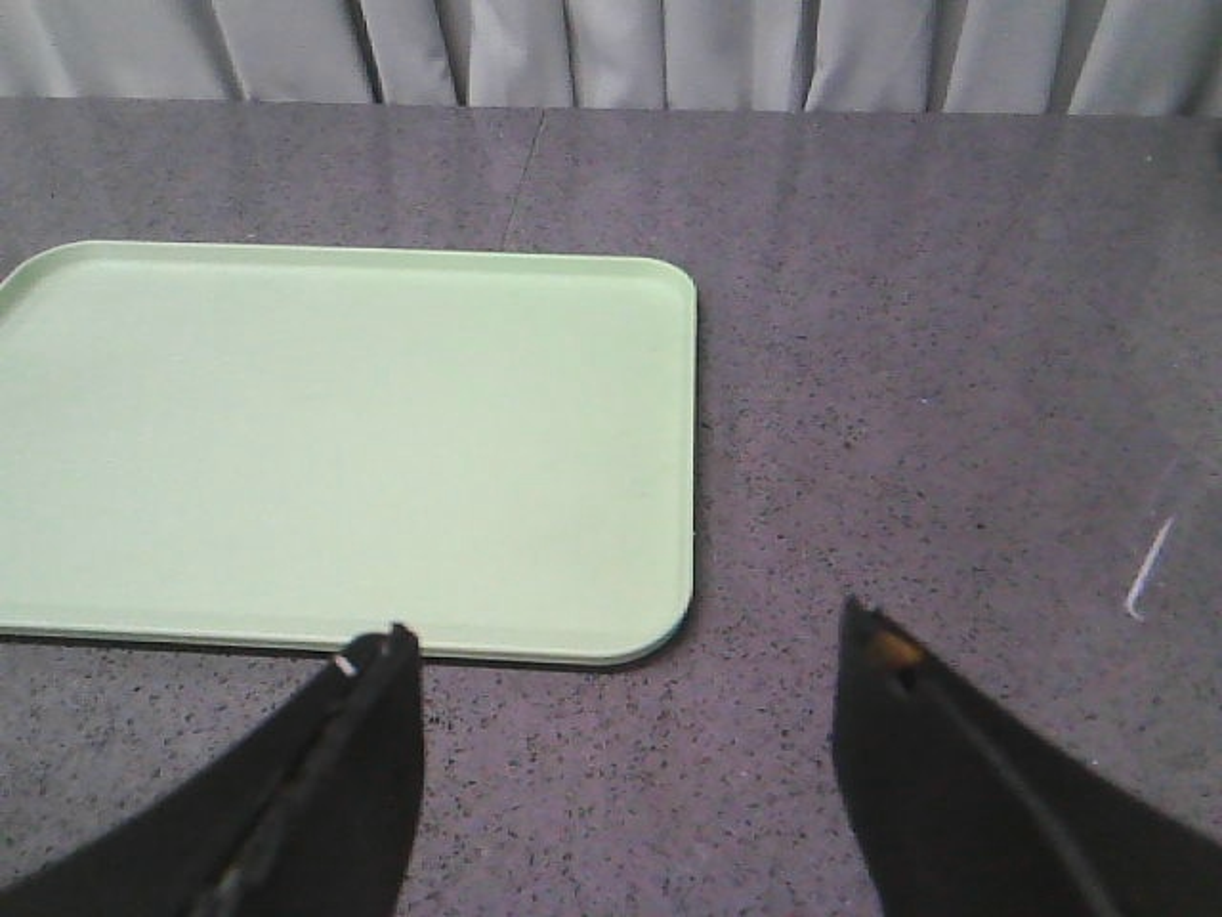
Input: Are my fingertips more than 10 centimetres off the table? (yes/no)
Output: yes
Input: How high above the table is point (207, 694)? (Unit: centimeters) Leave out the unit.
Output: 0.0
